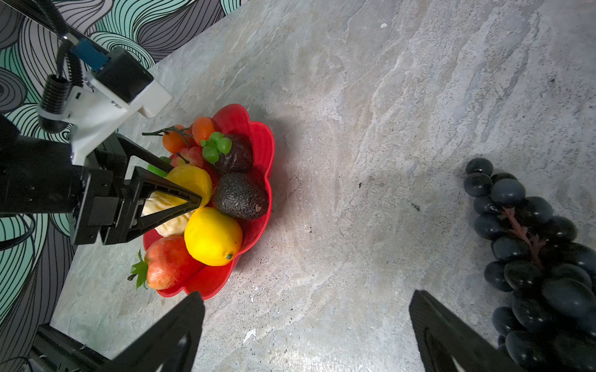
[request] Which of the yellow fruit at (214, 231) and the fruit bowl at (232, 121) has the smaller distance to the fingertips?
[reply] yellow fruit
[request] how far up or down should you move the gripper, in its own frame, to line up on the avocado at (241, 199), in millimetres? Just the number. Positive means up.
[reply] -37
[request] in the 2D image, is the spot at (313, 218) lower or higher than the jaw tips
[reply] higher
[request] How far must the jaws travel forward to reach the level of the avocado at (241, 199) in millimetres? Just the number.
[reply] 147
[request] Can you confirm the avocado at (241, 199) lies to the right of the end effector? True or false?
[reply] false
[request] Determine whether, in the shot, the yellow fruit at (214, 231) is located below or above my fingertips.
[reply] above
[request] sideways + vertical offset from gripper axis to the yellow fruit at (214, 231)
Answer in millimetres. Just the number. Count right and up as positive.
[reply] [-103, -67]
